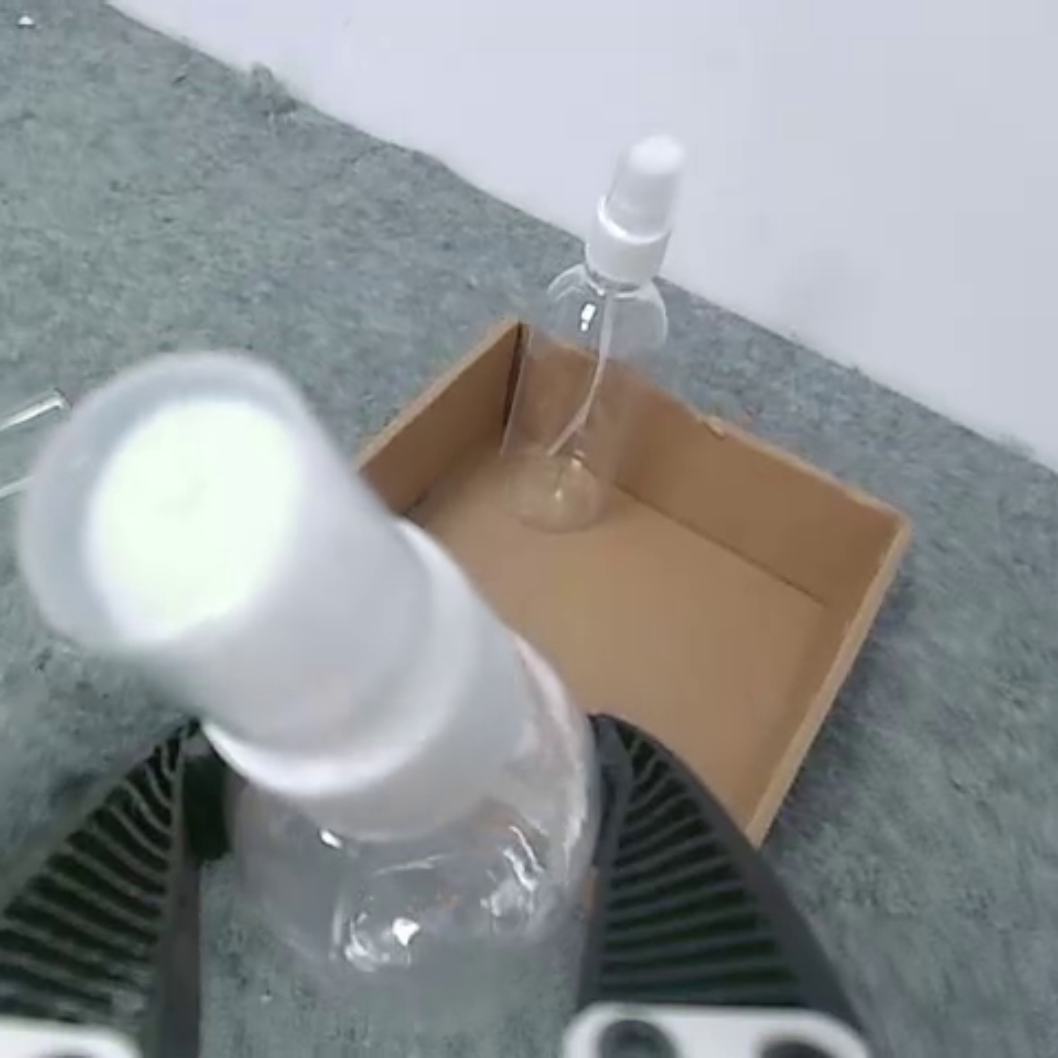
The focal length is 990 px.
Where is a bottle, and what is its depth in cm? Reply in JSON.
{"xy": [602, 320], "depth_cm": 31.2}
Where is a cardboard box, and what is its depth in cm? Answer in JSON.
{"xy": [706, 616], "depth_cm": 35.7}
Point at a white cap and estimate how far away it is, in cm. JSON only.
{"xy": [627, 241], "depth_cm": 28.4}
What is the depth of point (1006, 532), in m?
0.40
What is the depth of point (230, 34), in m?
0.56
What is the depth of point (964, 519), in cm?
40.6
